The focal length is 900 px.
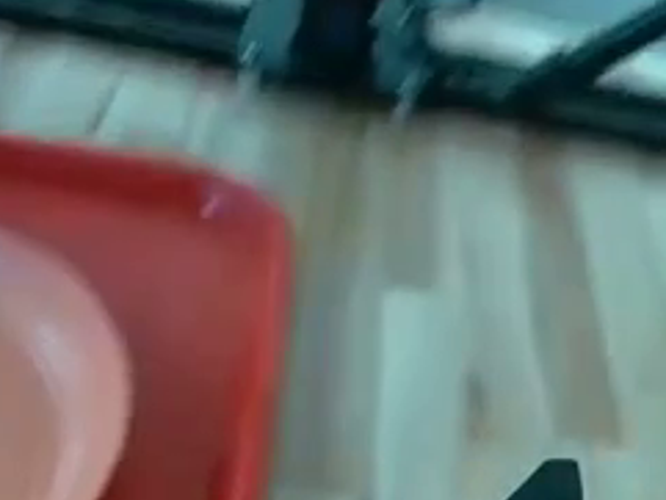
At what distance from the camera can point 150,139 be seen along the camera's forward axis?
0.61 meters

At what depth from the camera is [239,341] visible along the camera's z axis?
0.48 m

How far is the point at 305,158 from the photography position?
2.027 feet

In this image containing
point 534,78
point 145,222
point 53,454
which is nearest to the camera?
point 53,454

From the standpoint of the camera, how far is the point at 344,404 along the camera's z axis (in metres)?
0.46

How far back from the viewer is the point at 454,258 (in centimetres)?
55.8

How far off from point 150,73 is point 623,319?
362 mm

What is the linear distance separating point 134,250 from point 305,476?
17.3cm

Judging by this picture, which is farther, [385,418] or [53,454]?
[385,418]

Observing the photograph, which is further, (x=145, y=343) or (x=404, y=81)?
(x=404, y=81)

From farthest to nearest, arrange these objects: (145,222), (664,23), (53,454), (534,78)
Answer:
1. (534,78)
2. (664,23)
3. (145,222)
4. (53,454)

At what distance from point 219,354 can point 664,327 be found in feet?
0.88

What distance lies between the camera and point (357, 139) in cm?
64.6

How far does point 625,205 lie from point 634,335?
143 mm

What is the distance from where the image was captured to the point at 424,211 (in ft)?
1.95

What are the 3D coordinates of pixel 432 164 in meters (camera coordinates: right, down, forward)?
(0.070, -0.060, 0.638)

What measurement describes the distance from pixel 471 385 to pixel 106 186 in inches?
9.25

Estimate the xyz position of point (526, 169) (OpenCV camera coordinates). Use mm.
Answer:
(140, -59, 650)

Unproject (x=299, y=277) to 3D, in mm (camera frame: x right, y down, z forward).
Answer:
(-17, 16, 527)

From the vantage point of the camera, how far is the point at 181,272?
0.52 meters

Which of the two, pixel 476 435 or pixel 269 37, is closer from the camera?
pixel 476 435

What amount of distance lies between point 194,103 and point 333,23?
10.9 centimetres

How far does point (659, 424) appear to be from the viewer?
468 mm
